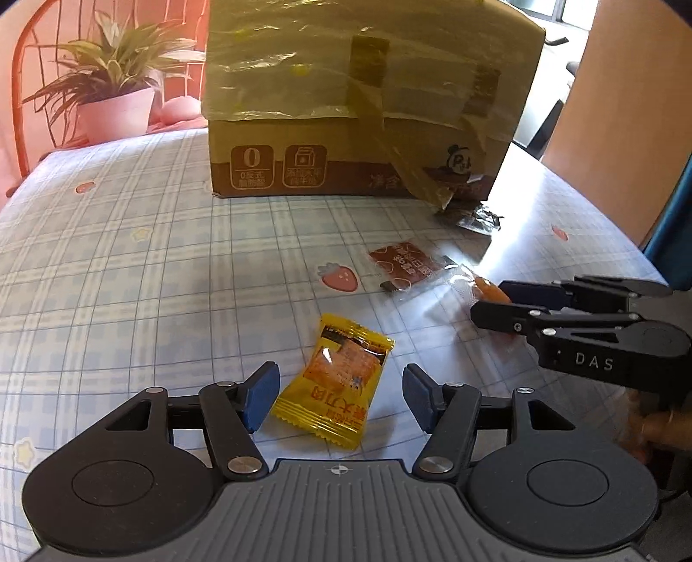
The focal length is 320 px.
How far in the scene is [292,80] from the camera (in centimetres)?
20.2

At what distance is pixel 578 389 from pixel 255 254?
257 mm

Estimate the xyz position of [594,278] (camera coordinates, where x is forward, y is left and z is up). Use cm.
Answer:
(19.2, -18.8, 0.3)

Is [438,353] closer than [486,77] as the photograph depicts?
Yes

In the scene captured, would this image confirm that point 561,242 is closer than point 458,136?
No

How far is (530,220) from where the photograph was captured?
340 mm

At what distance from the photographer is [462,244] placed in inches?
10.91

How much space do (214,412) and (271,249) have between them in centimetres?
16.7

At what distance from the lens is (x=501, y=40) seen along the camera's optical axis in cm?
19.8

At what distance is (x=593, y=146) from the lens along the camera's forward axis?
0.456 m

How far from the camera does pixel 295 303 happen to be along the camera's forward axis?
20.1 cm

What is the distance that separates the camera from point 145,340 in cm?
16.2

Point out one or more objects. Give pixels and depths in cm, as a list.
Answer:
- potted plant (112, 99): 36.1 cm
- yellow snack packet (335, 386): 15.7 cm

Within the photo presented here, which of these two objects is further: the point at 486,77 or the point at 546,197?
the point at 546,197

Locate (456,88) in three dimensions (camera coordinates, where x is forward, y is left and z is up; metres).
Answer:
(0.230, -0.095, 0.165)

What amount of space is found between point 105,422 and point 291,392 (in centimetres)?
9.9

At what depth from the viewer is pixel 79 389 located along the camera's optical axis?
0.129 metres

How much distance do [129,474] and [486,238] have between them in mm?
316
